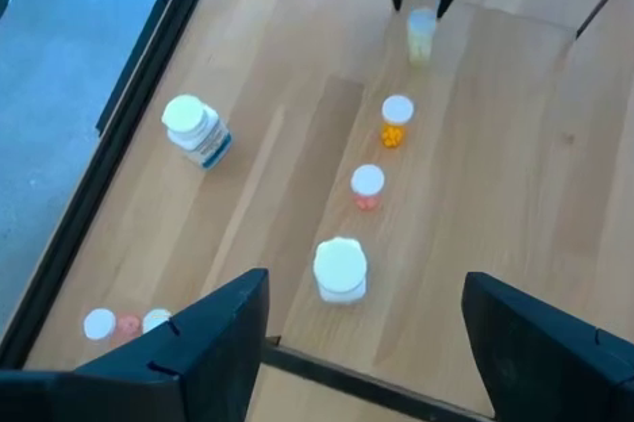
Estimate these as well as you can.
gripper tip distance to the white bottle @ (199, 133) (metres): 0.36
